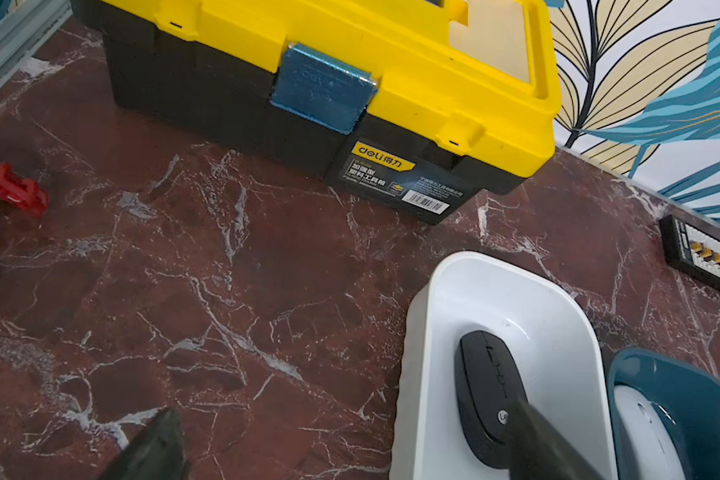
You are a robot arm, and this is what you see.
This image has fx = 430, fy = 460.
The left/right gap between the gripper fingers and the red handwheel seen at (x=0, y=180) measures 8.6 inches left.
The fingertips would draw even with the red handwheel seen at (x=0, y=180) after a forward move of 7.2 inches.
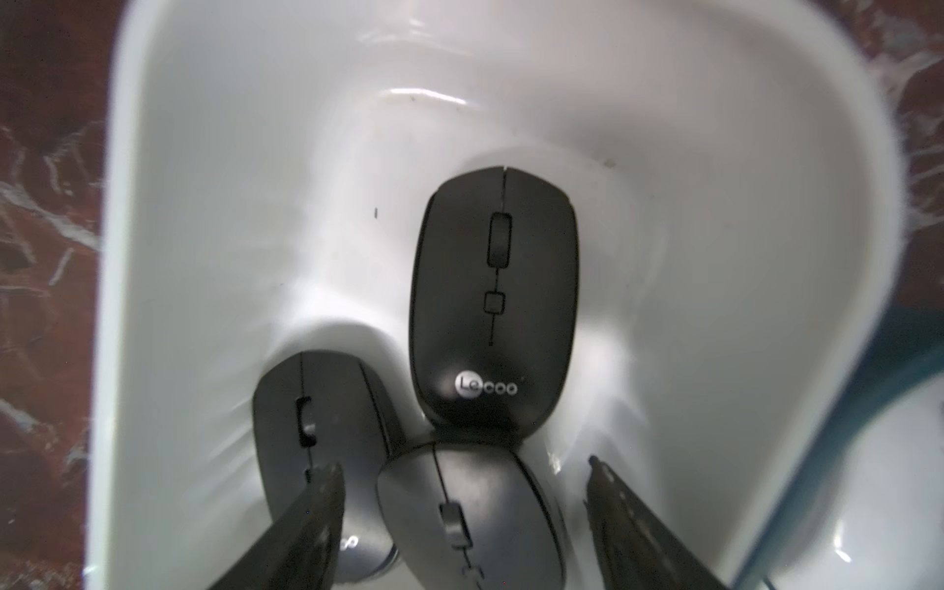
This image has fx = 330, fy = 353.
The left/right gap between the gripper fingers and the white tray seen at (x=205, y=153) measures 2.8 inches left.
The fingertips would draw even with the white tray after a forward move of 1.2 inches.
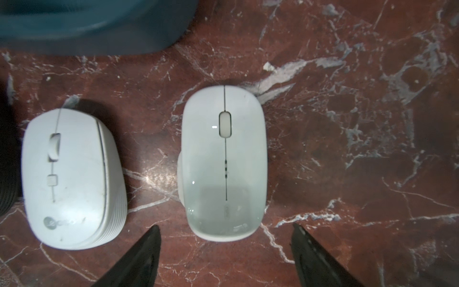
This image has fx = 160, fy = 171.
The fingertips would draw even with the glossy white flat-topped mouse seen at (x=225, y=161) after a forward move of 0.8 inches.
